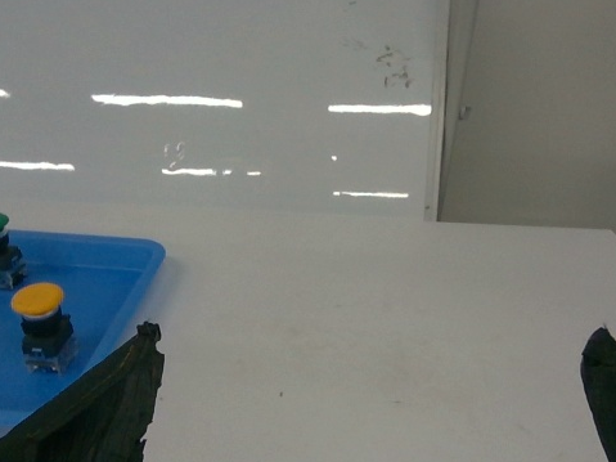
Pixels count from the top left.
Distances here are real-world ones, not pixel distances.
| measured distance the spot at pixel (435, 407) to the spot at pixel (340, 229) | 308 mm |
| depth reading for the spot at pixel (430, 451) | 393 mm |
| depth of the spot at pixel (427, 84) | 715 mm |
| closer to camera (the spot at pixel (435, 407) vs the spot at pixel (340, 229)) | The spot at pixel (435, 407) |
